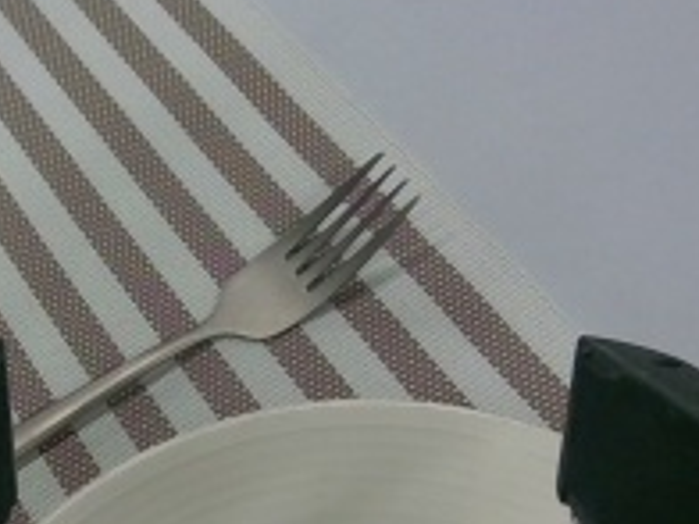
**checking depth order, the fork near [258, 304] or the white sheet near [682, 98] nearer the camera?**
the fork

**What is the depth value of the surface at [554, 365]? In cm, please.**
around 21.9 centimetres

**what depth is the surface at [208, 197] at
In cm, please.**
around 23.9 centimetres

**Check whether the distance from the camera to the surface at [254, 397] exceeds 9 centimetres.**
yes

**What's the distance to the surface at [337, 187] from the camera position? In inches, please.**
around 9.5 inches

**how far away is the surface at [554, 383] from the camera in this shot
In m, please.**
around 0.217 metres

